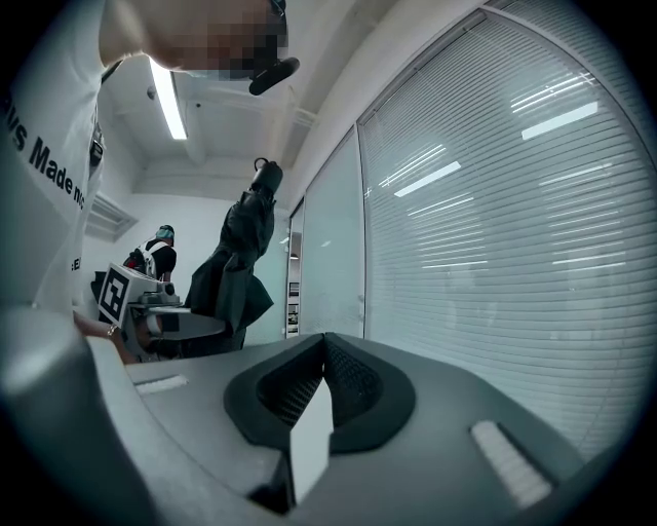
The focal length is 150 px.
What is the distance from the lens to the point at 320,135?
165.2cm

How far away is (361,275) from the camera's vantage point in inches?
31.34

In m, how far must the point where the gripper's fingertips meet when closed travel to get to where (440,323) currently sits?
0.519

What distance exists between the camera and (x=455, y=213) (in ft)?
1.357

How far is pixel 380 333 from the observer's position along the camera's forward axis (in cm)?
65.3

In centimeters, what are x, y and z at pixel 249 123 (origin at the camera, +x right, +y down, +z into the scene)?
(-127.1, -221.4, 186.4)

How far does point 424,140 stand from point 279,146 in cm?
261.1

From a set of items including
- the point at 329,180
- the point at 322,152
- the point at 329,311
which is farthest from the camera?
the point at 322,152

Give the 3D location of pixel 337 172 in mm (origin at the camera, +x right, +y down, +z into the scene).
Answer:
(74, -746, 1205)

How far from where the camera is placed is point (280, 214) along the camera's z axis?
284.3cm

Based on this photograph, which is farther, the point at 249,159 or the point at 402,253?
the point at 249,159

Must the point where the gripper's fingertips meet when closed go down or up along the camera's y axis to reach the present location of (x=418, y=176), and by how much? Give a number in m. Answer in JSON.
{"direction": "up", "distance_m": 0.400}

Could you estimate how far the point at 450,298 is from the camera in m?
0.412

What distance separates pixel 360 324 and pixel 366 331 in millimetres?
48

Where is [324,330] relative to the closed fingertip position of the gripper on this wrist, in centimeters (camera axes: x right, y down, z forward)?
(-2.0, 48.0, 101.7)

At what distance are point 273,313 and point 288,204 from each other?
209.9 cm

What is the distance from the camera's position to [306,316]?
1516 millimetres

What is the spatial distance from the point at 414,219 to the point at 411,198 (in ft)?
0.304

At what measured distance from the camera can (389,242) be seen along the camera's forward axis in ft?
2.197

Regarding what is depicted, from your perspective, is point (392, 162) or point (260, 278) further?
point (260, 278)

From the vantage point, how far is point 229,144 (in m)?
2.193

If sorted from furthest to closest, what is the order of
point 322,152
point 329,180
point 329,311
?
point 322,152 > point 329,180 > point 329,311

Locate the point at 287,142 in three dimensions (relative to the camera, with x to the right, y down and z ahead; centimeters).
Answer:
(-74.2, -216.4, 239.1)

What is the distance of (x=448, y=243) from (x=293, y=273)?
8.403 ft

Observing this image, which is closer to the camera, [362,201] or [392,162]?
[392,162]

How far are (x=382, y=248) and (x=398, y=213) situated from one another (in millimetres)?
176

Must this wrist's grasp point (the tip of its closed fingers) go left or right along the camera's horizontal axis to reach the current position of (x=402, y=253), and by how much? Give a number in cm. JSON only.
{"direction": "right", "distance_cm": 31.3}
